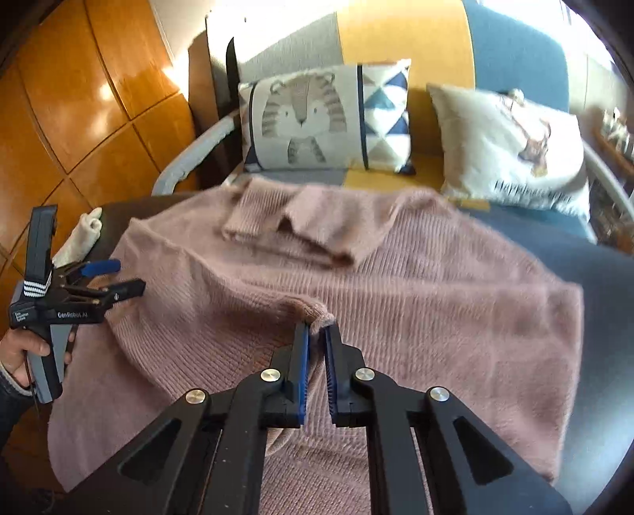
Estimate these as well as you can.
1. which one closer to camera, the spot at pixel (214, 322) or the spot at pixel (360, 161)? Tell me briefly.
The spot at pixel (214, 322), I think.
2. Camera-wise, the spot at pixel (368, 228) or the spot at pixel (392, 157), which is closer? Tell me briefly.
Going with the spot at pixel (368, 228).
3. The spot at pixel (420, 116) is how far from the camera? Tell me briefly.
Close to 53 cm.
4. Hey, which is nearer the camera, the spot at pixel (470, 273) or the spot at pixel (280, 143)? Tell me briefly.
The spot at pixel (470, 273) is nearer the lens.
5. So how far is the spot at pixel (392, 157) from the spot at pixel (360, 161)? Tell me briefly.
About 9 cm.
